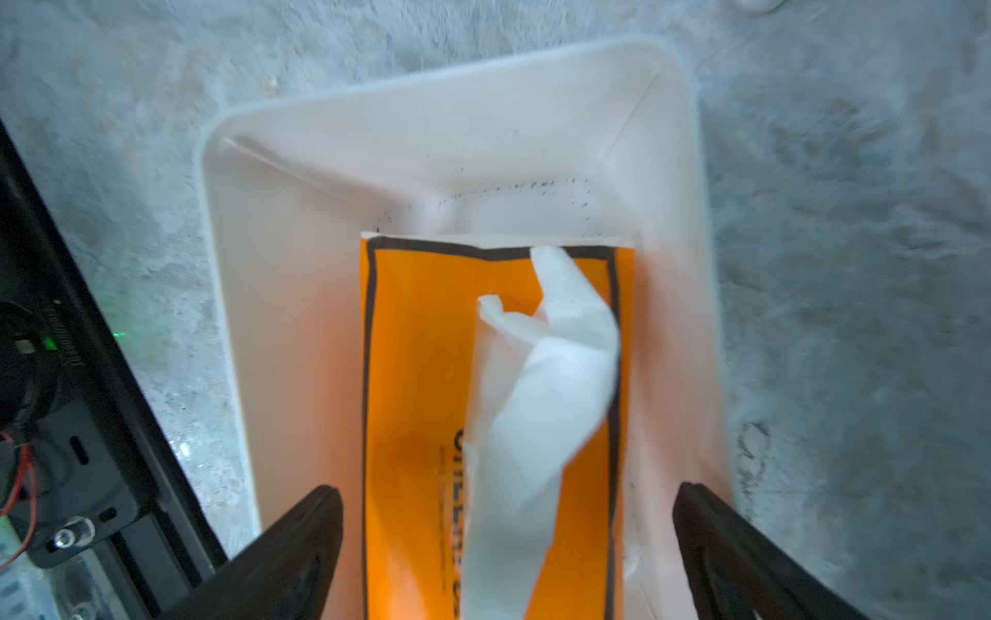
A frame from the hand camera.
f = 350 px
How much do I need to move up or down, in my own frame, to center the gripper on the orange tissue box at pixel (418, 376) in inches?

Up by 1.0 inches

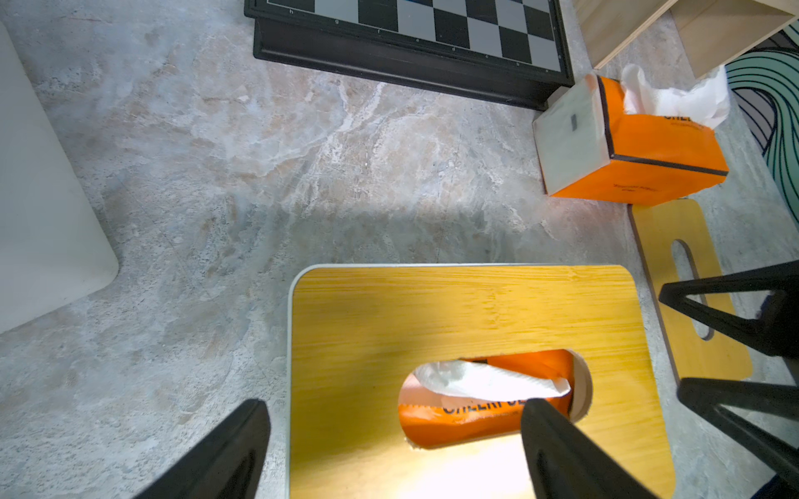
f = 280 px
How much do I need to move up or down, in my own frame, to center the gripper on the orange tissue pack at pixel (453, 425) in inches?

Down by 2.1 inches

